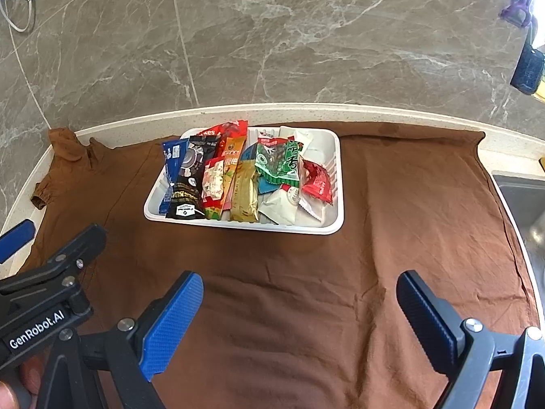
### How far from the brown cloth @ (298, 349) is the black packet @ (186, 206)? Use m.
about 0.222 m

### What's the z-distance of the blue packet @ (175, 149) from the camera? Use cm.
about 35.1 cm

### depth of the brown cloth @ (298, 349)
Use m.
about 0.234 m

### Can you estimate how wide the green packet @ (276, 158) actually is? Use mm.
about 56 mm

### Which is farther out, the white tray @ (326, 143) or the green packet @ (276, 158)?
the white tray

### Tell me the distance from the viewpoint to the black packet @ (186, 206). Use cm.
about 30.2 cm

